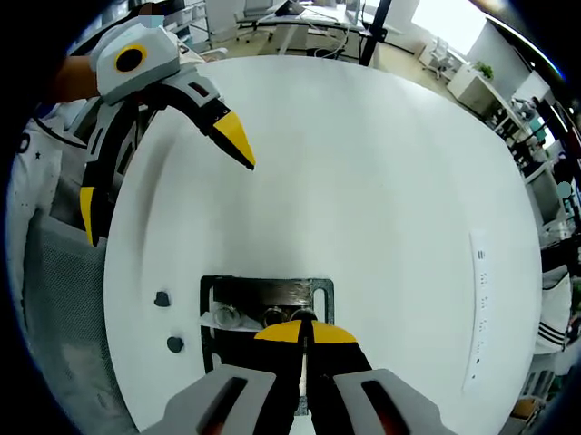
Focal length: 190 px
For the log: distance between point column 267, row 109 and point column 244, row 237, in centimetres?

20.6

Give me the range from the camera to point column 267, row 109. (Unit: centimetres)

25.7

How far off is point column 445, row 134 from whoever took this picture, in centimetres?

29.1

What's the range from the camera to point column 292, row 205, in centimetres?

21.1

